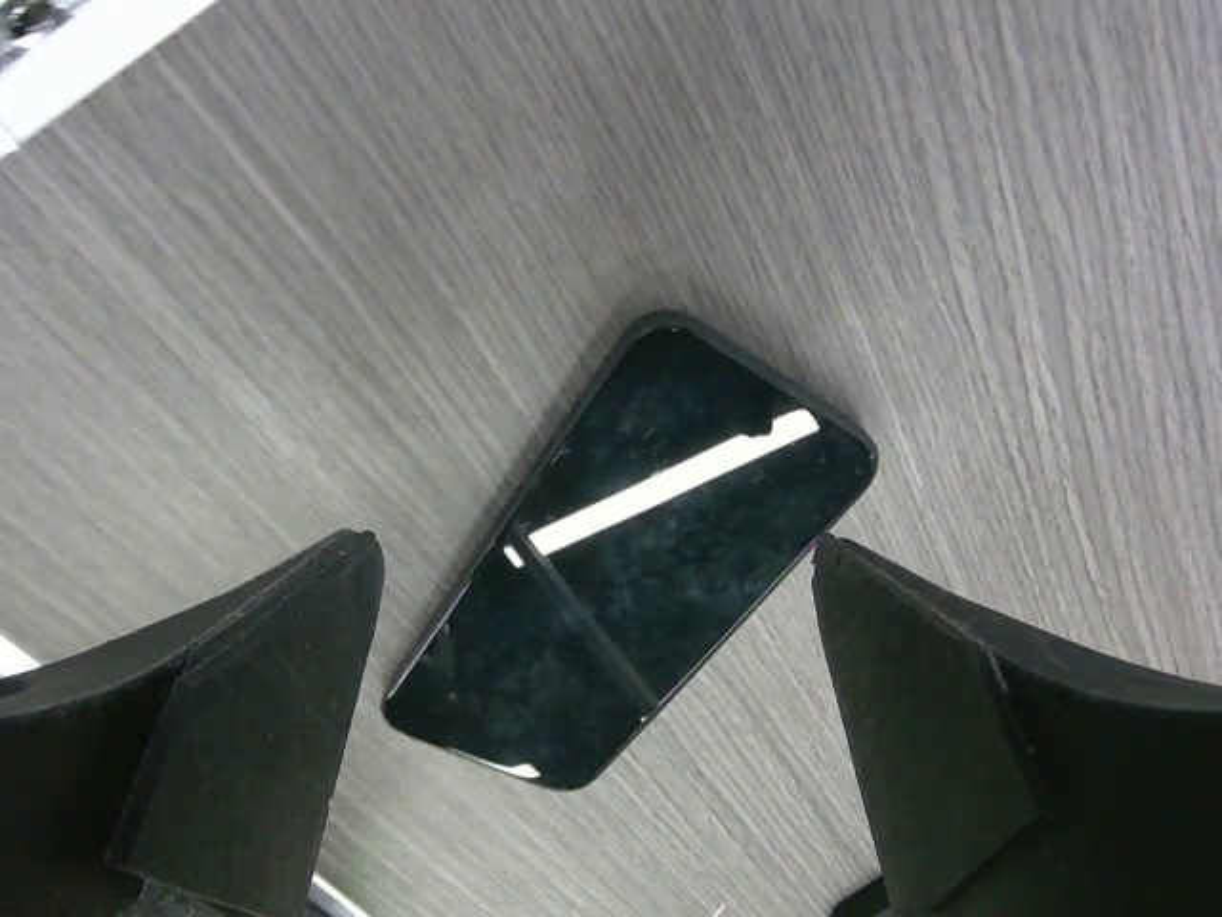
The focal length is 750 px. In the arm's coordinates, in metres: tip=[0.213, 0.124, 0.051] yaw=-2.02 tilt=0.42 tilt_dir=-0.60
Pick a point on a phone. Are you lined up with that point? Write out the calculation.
Phone: pixel (694, 472)
Spot straight below the gripper: (588, 478)
Offset right in the picture ~ 0.025 m
Offset up in the picture ~ 0.001 m
Picture right, in the arm's axes = (cos(yaw), sin(yaw)) = (cos(-2.02), sin(-2.02)) = (-0.434, -0.901)
Picture up, in the arm's axes = (-sin(yaw), cos(yaw)) = (0.901, -0.434)
Move = offset right * picture right + offset up * picture up = 0.025 * (-0.434, -0.901) + 0.001 * (0.901, -0.434) = (-0.010, -0.023) m
New position = tip + move = (0.213, 0.124) + (-0.010, -0.023) = (0.203, 0.101) m
Length of the move = sqrt((-0.010)**2 + (-0.023)**2) = 0.025 m
Lined up (within 0.02 m)? 0.025 >= 0.02, so no
